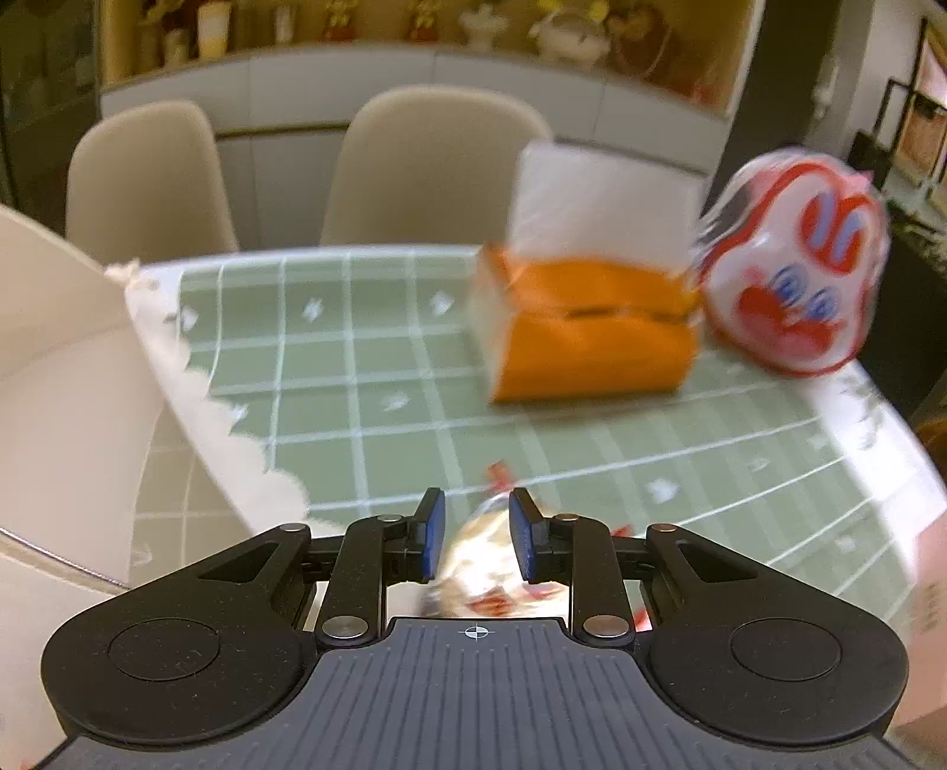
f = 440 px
In reality, the orange tissue box seen at (570,327) is 8.7 cm wide.
From the viewpoint of this photo, the red-and-white cartoon-face bag is 27.8 cm away.
The depth of the orange tissue box seen at (570,327) is 24.6 cm.
